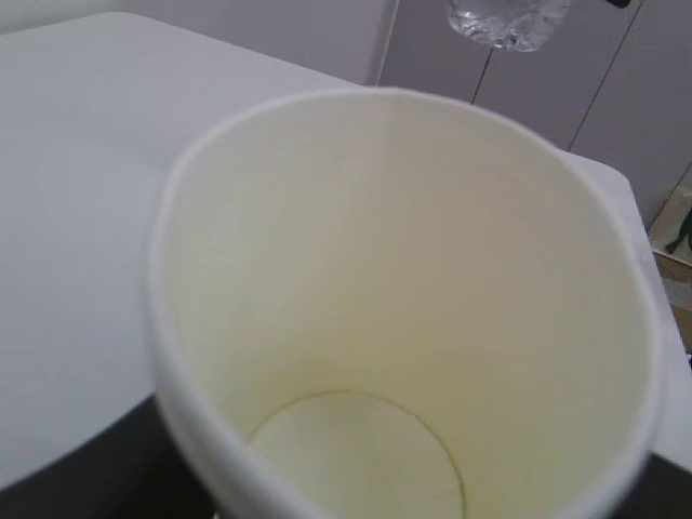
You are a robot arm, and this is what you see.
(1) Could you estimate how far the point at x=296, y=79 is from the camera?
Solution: 536mm
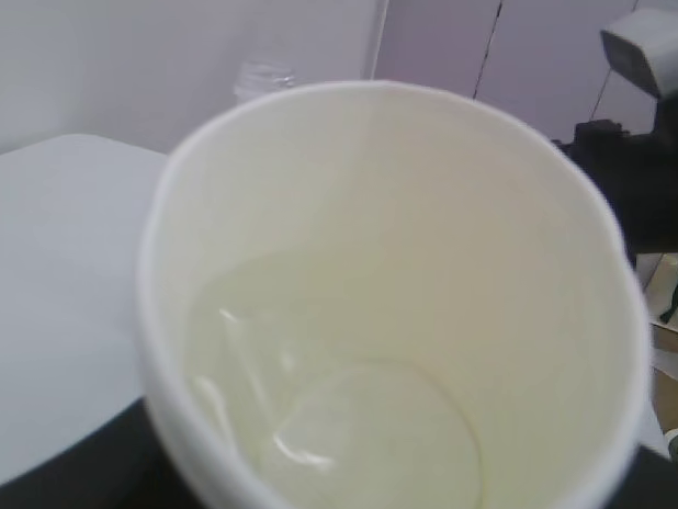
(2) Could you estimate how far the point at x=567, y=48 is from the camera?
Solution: 1582mm
